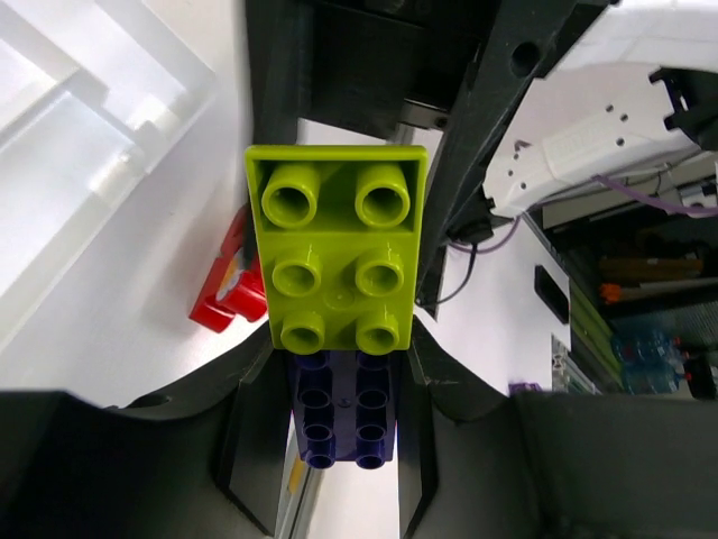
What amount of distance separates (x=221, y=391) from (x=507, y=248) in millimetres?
856

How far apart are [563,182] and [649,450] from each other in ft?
1.57

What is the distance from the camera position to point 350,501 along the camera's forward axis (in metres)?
0.44

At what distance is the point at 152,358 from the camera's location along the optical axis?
1.121ft

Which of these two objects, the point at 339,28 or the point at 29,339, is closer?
the point at 339,28

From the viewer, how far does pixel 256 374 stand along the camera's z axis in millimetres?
90

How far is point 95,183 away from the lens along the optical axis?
0.34 meters

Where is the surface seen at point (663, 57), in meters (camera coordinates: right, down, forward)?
(0.193, -0.137, 0.276)

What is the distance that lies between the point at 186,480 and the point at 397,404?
0.07 m

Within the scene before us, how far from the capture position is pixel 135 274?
34.9cm

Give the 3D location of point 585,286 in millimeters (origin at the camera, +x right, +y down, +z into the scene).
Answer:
(2101, 124, 4075)

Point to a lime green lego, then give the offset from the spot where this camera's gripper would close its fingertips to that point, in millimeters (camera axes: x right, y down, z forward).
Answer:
(338, 248), offset (2, -21, -66)

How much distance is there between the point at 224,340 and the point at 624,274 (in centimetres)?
461.1

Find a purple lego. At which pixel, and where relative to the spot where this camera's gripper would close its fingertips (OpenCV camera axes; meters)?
(339, 410), offset (0.001, 0.020, -0.031)

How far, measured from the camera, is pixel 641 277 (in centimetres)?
410.7

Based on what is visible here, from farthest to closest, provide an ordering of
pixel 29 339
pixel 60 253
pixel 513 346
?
pixel 513 346 > pixel 60 253 > pixel 29 339

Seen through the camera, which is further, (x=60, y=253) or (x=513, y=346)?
(x=513, y=346)

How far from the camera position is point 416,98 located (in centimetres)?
16.4

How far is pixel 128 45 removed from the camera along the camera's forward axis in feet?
1.29
